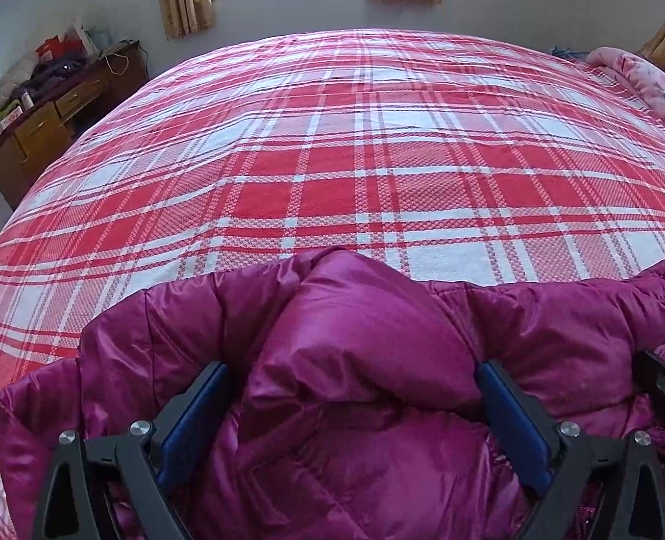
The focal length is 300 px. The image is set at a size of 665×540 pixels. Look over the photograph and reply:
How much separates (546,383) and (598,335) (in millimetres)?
31

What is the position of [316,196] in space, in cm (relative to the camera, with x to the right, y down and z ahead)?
(-0.9, -4.3, 17.1)

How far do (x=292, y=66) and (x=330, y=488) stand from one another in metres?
0.513

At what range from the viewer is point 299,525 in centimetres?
6.0

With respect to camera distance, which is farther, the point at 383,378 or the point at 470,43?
the point at 470,43

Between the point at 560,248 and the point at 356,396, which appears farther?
the point at 560,248

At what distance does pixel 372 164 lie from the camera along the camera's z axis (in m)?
0.188

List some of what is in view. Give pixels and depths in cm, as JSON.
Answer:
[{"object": "jacket", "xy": [374, 454], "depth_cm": 7.1}]

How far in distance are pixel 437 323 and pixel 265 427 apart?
0.060 meters

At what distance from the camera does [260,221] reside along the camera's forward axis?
0.534 feet

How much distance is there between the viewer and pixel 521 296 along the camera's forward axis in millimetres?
97

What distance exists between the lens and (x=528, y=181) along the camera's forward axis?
0.548 ft

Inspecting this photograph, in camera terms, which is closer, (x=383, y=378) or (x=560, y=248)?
(x=383, y=378)

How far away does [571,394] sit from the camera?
0.076 meters

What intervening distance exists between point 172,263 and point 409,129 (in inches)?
7.70

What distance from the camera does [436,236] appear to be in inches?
5.68

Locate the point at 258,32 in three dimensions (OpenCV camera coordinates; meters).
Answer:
(-0.461, -1.405, 1.341)

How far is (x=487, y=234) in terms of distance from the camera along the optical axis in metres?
0.142
